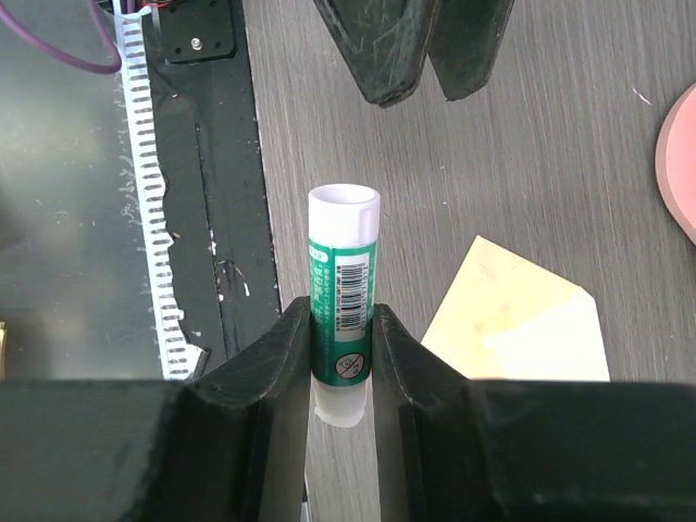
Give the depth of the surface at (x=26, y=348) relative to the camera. Estimated at 43.2 centimetres.
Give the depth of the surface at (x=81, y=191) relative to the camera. Estimated at 42.5 centimetres.
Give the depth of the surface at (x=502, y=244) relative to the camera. Estimated at 41.5 centimetres.
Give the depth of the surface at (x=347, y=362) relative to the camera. Estimated at 12.8 centimetres.
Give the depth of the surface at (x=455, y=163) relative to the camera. Estimated at 41.4 centimetres.
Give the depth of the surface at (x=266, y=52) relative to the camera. Estimated at 41.5 centimetres.
